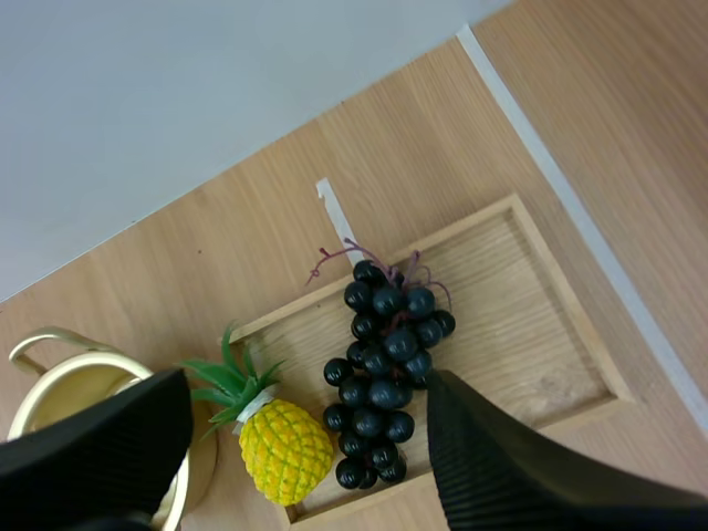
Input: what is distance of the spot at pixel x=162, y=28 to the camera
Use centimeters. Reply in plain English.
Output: The camera depth at the spot at pixel x=162, y=28 is 24.6 cm.
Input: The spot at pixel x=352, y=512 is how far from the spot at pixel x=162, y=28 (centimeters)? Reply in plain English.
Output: The distance separating the spot at pixel x=162, y=28 and the spot at pixel x=352, y=512 is roughly 33.8 cm.
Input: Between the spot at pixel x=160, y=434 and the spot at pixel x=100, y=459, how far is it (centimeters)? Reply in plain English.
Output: From the spot at pixel x=100, y=459 to the spot at pixel x=160, y=434 it is 2.2 cm.
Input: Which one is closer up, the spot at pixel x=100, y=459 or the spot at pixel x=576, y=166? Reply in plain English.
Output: In this photo, of the spot at pixel x=100, y=459 and the spot at pixel x=576, y=166, the one closer to the camera is the spot at pixel x=100, y=459.
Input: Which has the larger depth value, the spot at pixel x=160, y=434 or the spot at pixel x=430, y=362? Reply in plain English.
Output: Comparing how far the spot at pixel x=160, y=434 and the spot at pixel x=430, y=362 are from the camera, the farther is the spot at pixel x=430, y=362.
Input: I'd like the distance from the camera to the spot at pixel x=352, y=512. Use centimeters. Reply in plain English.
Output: The camera is separated from the spot at pixel x=352, y=512 by 30.5 cm.
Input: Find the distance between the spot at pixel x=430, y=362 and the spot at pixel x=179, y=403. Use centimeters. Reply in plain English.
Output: Straight-line distance, the spot at pixel x=430, y=362 to the spot at pixel x=179, y=403: 20.5 cm.
